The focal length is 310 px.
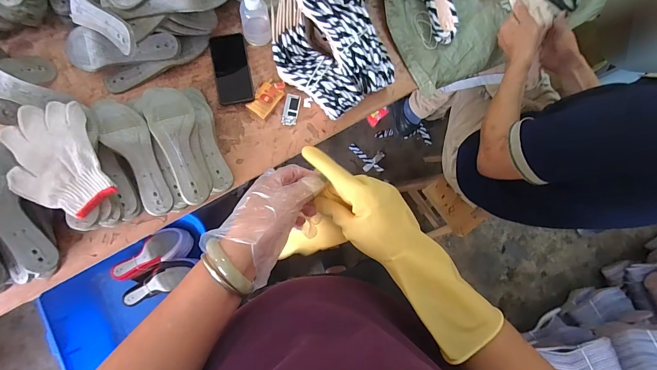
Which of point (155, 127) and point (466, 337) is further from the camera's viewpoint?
point (155, 127)

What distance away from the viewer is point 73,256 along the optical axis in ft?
2.041

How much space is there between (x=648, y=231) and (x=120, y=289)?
2.441 metres

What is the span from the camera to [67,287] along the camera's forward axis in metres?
1.166

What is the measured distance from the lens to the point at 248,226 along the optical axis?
0.321 metres

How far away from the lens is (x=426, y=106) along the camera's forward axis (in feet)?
3.780

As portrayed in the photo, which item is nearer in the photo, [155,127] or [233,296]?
[233,296]

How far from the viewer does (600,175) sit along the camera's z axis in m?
0.662

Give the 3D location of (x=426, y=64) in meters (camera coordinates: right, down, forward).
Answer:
(0.235, -0.288, 0.743)

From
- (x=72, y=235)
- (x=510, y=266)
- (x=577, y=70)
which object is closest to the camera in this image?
(x=72, y=235)

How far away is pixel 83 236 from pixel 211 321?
19.76 inches

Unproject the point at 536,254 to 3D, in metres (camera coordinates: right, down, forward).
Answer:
(0.959, 0.321, 1.439)

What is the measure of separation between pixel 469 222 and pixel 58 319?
1498 mm

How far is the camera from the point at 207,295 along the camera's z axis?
29.9 centimetres

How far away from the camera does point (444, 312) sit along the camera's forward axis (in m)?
0.336

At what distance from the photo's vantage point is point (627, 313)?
127.1cm

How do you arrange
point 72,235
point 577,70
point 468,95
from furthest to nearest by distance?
point 468,95, point 577,70, point 72,235

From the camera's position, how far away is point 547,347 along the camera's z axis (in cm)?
115.0

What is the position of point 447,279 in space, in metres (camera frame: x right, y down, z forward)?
(0.131, 0.104, 0.343)

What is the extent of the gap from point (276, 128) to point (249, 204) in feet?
1.290

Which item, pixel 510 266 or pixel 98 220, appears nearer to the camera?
pixel 98 220

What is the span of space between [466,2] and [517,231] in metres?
1.087

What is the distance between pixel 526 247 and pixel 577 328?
351 mm
